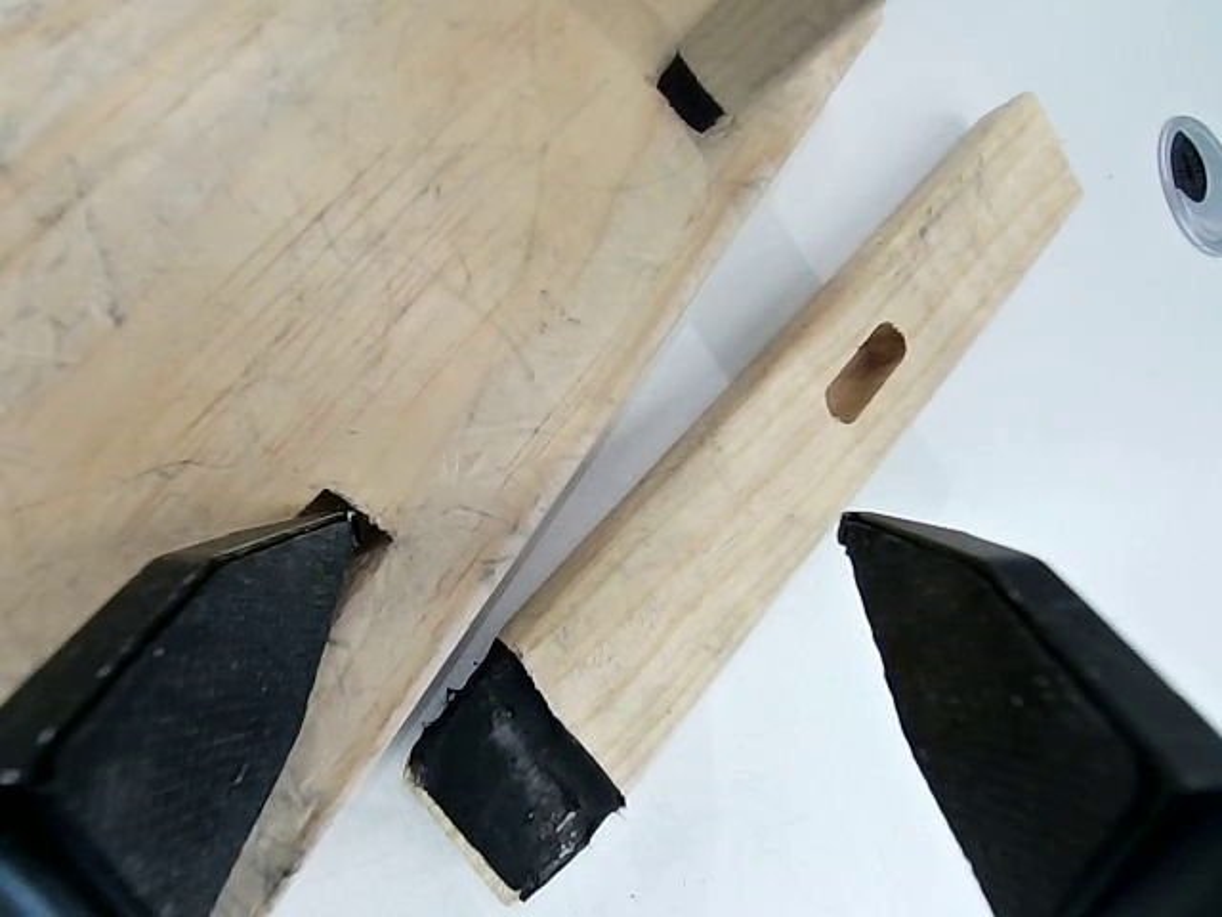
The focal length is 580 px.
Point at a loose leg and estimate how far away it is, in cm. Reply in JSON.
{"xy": [802, 461], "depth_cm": 12.9}
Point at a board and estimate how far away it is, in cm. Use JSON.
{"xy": [251, 230], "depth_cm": 10.0}
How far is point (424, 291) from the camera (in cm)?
10.7
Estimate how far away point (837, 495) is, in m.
0.132
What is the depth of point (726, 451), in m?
0.122
